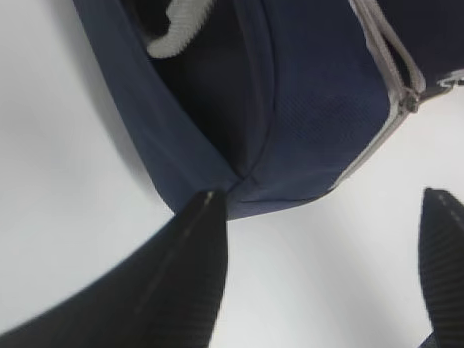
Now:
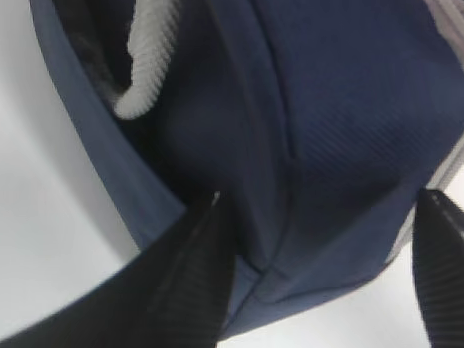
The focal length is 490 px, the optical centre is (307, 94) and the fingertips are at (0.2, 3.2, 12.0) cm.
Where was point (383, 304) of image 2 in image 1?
[322, 219]
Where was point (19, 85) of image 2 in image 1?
out of view
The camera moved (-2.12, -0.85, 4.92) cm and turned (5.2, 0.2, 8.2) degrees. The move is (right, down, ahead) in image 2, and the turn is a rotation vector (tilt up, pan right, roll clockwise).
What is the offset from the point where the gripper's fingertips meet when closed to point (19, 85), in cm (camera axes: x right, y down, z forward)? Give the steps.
Match in image 1: out of view, so can't triangulate
Depth ≈ 27.2 cm
Right of the camera ≈ -15.8 cm
Down from the camera ≈ -0.5 cm
Offset = (right, down, depth) - fingertips = (-15.8, -0.5, 27.2) - (0.2, 3.2, 12.0) = (-16.0, -3.7, 15.2) cm
Would the fingertips close on that exact spot? no
